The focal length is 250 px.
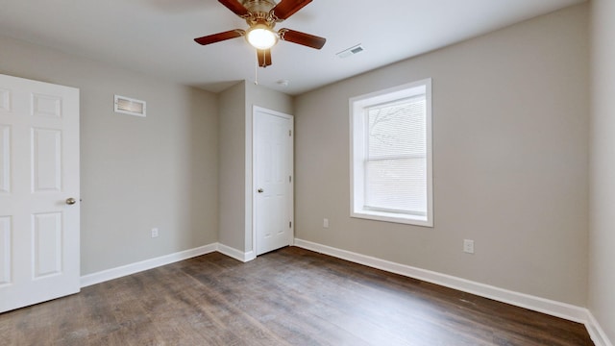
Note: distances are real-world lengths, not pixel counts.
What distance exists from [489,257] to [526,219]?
462mm

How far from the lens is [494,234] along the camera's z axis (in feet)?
7.70

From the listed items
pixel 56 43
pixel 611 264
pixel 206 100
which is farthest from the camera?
pixel 206 100

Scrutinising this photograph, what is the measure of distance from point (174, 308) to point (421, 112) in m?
3.23

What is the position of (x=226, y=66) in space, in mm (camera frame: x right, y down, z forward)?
(-963, -1259, 3006)

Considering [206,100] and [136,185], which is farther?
[206,100]

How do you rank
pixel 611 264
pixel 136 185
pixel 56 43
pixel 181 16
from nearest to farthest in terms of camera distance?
1. pixel 611 264
2. pixel 181 16
3. pixel 56 43
4. pixel 136 185

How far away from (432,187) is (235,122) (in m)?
2.68

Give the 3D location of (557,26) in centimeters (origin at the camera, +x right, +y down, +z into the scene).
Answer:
(202, -118, 205)

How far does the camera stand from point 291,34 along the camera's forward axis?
73.5 inches

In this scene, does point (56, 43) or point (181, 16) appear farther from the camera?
point (56, 43)

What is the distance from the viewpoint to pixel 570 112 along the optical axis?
2004mm

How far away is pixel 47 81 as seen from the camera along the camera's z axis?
2531mm

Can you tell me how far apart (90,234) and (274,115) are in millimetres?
2644

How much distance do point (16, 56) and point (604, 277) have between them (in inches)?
199

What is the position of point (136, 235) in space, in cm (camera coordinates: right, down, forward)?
(-210, 78, 313)

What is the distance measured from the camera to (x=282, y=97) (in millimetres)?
3971

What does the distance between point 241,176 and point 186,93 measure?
56.0 inches

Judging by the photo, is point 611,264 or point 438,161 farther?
point 438,161

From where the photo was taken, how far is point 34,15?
204 cm

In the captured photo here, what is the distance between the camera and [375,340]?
5.91 ft

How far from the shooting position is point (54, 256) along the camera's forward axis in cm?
241

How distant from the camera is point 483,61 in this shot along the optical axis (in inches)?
94.3
